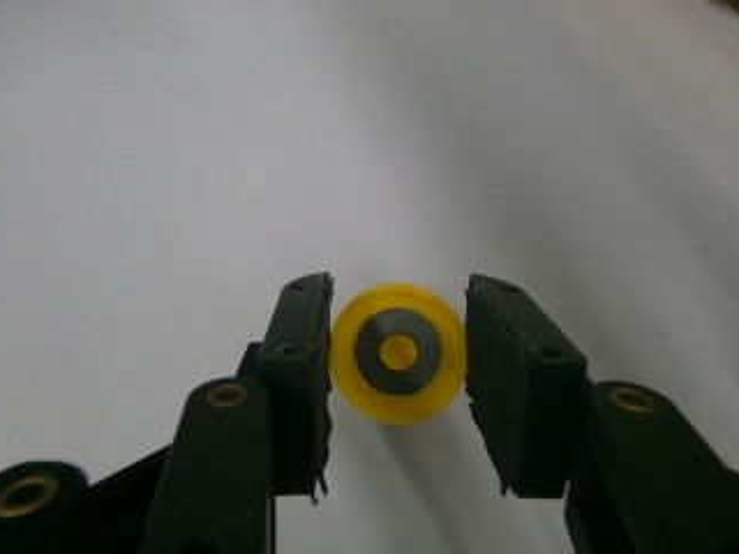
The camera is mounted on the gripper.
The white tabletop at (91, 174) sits 15.9 centimeters from the camera.
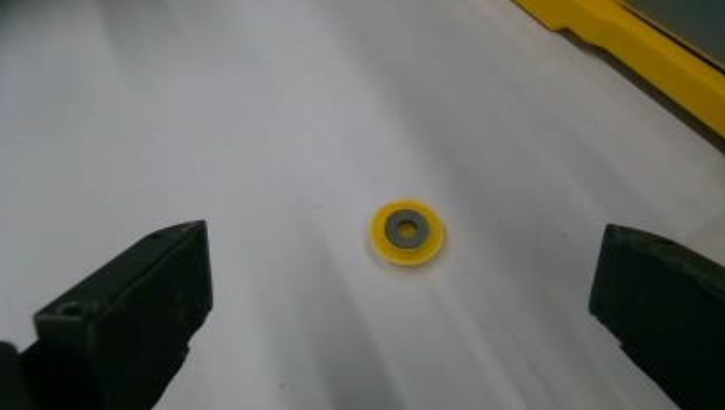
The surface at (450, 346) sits 14.1 centimeters from the camera.
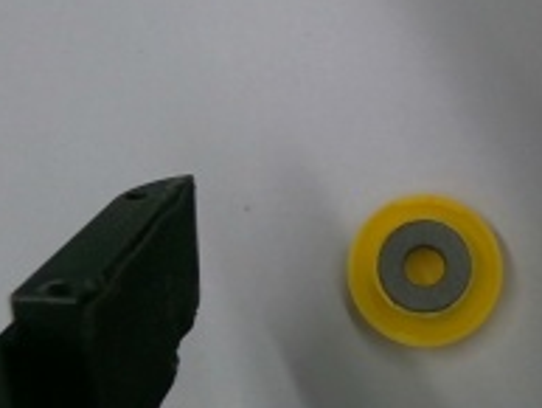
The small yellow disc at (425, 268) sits 11.9 centimeters from the camera.
